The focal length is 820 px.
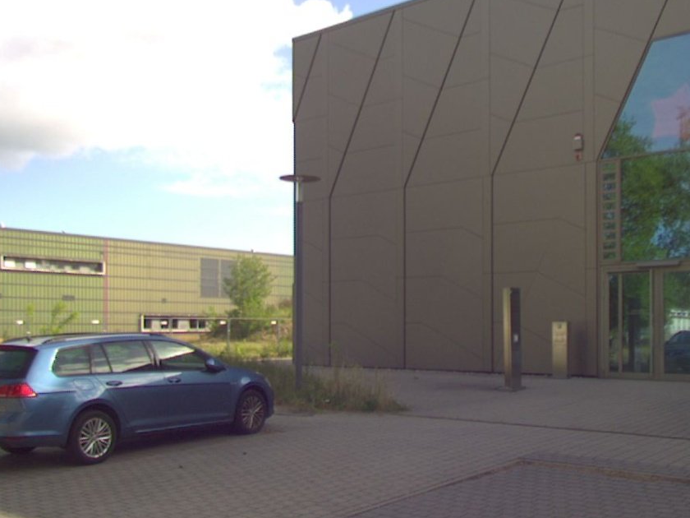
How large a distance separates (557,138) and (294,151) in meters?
8.76

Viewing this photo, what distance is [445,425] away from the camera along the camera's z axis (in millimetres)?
11934

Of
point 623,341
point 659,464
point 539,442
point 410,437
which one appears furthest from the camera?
point 623,341

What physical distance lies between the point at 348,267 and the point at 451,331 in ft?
13.0

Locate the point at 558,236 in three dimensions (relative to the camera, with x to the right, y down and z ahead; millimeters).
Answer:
(5078, -511, 19588)

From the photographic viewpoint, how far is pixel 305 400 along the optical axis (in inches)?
573

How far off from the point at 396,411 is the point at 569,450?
446 cm

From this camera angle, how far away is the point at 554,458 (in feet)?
29.3

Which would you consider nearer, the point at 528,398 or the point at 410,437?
the point at 410,437

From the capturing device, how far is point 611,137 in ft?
62.5

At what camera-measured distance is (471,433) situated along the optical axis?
10918 millimetres

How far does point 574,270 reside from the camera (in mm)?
19261

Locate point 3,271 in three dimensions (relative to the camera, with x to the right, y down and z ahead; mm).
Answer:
(-30695, 1131, 73693)

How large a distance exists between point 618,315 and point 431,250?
17.8 ft

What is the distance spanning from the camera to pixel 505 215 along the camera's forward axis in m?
20.6

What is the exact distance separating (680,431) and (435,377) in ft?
31.6

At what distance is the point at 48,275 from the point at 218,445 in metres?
71.5

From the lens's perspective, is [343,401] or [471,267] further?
[471,267]

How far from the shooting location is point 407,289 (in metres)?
22.4

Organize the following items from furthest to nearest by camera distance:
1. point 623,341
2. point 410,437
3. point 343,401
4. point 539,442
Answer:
point 623,341
point 343,401
point 410,437
point 539,442

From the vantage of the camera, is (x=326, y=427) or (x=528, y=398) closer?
(x=326, y=427)

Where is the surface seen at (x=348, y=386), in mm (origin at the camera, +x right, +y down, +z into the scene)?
(76, 2208, 14431)

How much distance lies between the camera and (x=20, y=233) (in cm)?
7542
